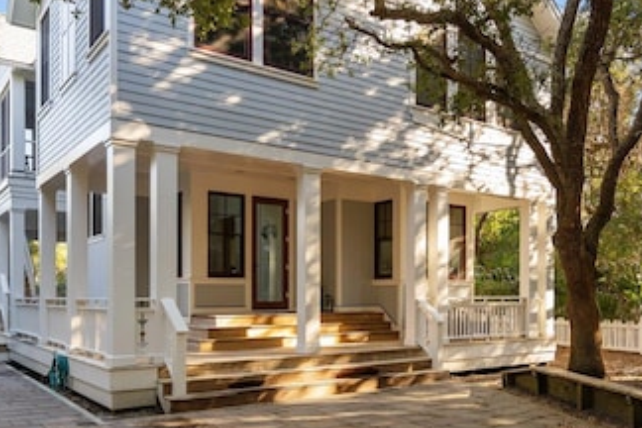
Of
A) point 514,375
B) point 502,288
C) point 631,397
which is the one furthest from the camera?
point 502,288

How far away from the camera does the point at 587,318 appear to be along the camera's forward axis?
8.68 metres

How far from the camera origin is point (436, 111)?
36.6 ft

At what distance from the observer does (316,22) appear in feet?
33.9

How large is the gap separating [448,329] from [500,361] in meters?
1.53

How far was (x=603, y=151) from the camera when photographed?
56.8 feet

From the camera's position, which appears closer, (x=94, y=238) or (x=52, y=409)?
(x=52, y=409)

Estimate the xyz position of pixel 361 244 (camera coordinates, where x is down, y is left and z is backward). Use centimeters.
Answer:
(66, -86, -1276)

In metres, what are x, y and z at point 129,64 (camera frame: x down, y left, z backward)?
(-1.86, 2.41, -8.36)

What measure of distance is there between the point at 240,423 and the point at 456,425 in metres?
2.46

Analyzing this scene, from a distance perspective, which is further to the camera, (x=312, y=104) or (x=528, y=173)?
(x=528, y=173)

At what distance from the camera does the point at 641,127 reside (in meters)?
8.81

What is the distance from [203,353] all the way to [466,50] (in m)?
7.44

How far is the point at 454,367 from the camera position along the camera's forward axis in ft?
35.3

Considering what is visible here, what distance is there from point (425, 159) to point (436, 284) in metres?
2.27

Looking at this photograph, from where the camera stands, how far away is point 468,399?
8.41 metres

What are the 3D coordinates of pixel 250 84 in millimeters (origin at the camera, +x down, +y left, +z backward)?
(-1850, 997, -9436)

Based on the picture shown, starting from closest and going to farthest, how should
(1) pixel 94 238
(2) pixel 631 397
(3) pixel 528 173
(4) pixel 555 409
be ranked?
(2) pixel 631 397 < (4) pixel 555 409 < (1) pixel 94 238 < (3) pixel 528 173

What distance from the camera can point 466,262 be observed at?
13558mm

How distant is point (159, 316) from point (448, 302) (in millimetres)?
5580

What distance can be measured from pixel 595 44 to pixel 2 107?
14.8 m

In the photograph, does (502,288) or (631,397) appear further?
(502,288)

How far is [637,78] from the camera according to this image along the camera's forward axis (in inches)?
633
